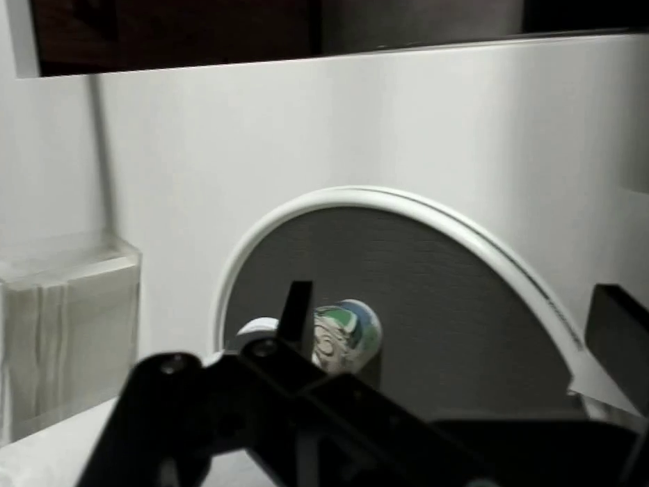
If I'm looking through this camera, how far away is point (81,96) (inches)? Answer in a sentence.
Measured from the camera, point (81,96) is 29.6in away.

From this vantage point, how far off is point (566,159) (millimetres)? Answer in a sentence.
In camera coordinates, point (566,159) has a depth of 356mm.

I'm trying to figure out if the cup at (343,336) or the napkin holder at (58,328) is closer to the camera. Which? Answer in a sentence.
Checking the cup at (343,336) against the napkin holder at (58,328), the one with less depth is the cup.

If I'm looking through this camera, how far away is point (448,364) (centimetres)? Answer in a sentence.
The range from the camera to point (448,364) is 43.5cm.

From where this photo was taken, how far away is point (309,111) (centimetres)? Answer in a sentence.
The z-distance from the camera to point (309,111) is 49.7cm.

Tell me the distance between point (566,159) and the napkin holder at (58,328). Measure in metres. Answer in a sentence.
Going straight from point (566,159) to the napkin holder at (58,328) covers 0.647m.

